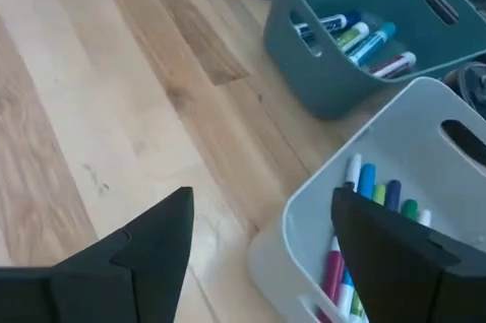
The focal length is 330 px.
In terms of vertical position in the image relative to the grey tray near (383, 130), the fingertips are further down.
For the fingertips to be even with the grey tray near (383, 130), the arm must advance 7 in.
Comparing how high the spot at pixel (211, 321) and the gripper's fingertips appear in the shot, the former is lower.
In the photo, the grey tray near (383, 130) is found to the right of the gripper.
